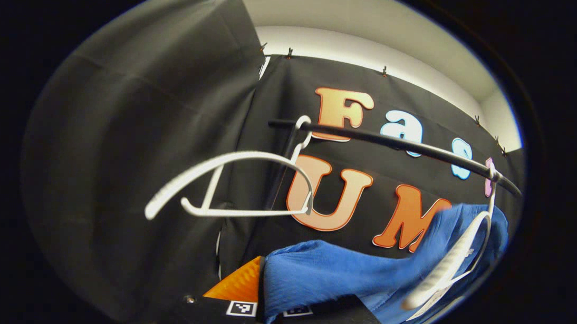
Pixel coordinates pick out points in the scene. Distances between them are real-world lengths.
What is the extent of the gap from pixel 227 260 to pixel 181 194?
0.515 metres

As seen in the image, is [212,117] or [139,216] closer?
[139,216]

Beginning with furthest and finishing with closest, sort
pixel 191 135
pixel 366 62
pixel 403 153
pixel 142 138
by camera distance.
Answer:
pixel 366 62, pixel 403 153, pixel 191 135, pixel 142 138

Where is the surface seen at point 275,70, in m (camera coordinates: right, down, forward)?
(-0.055, -0.579, 0.804)

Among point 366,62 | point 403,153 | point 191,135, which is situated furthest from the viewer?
point 366,62

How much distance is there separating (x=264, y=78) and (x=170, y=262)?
1076mm

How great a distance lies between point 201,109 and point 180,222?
17.98 inches

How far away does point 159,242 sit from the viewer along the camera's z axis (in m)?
0.367

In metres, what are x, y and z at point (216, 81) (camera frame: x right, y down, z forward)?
(-0.245, -0.335, 0.503)

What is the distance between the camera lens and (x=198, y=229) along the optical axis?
1.897 ft

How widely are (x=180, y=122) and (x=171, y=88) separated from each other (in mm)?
121

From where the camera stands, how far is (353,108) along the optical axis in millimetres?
675

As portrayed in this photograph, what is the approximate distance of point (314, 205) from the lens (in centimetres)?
63.9

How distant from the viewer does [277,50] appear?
847 millimetres

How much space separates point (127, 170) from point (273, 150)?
571mm

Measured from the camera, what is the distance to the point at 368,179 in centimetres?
59.8

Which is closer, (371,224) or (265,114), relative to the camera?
(371,224)

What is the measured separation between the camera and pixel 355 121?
0.660 meters

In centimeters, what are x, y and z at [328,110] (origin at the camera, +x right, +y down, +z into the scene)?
(17.8, -25.8, 69.7)

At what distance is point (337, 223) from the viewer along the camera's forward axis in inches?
23.50

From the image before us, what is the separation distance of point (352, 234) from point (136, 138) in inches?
30.68

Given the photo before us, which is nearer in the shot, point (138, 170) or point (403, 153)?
point (138, 170)

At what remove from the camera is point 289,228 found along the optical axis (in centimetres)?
66.9
